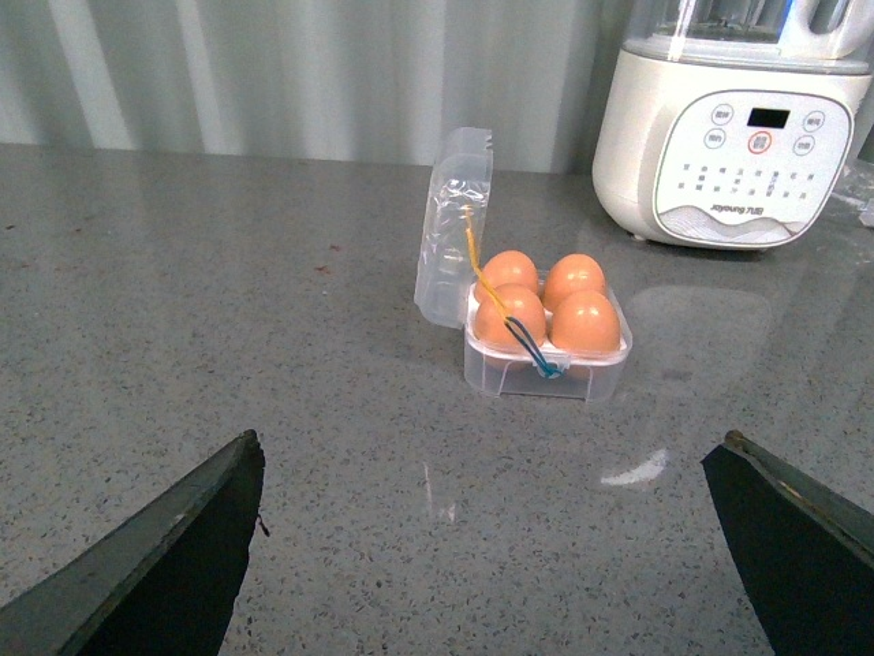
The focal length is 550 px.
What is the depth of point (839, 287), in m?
0.49
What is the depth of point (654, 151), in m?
0.48
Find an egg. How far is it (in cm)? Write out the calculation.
Position in the image: (575, 272)
Opposite edges: (544, 289), (599, 269)
Size in the image = sqrt((599 - 544)^2 + (289 - 269)^2) = 59 px
Real size ≈ 3.8 cm
Distance from the camera = focal length * real size / size in the image = 550 * 3.8 / 59 = 35.4 cm
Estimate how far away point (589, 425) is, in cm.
31.4
